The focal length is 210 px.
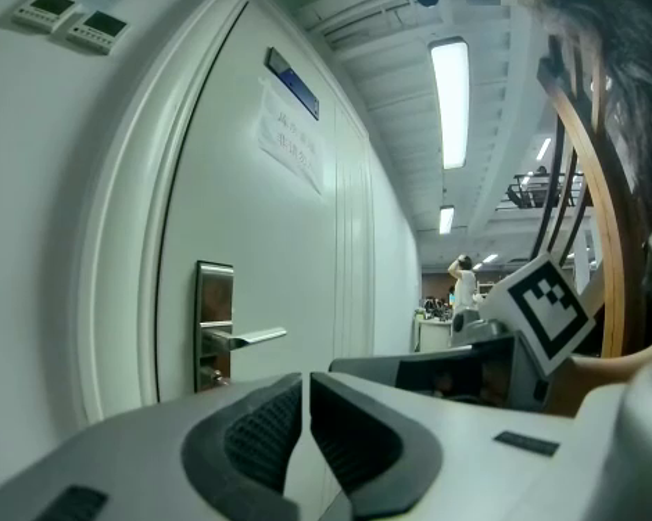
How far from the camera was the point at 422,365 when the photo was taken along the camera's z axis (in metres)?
0.117

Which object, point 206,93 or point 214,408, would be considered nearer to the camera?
point 214,408

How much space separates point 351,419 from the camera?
0.071 meters

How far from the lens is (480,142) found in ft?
5.693

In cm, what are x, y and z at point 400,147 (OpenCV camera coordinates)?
(75.7, -113.6, 195.0)

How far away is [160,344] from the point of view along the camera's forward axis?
0.750 feet

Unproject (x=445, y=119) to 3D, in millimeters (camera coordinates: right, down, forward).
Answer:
(811, -938, 1179)

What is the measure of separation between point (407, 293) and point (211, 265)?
2492 millimetres

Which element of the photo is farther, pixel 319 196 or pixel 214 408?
pixel 319 196

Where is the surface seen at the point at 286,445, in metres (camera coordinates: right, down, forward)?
(-0.017, 0.091, 0.080)

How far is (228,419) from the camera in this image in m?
0.055

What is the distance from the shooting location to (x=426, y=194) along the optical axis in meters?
2.831

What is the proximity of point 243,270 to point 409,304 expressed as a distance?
2.685 m

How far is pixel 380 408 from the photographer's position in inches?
2.63

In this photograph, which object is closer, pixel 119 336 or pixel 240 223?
pixel 119 336

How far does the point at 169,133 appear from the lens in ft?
0.827

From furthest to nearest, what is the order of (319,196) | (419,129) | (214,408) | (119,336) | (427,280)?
(427,280), (419,129), (319,196), (119,336), (214,408)

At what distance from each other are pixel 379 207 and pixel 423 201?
1.995m

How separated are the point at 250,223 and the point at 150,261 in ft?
0.685

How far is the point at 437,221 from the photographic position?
11.963 feet

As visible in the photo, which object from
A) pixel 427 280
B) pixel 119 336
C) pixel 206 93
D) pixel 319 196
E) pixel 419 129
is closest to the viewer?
pixel 119 336

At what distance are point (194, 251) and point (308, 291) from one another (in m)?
0.341

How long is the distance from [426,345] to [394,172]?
7.536 feet
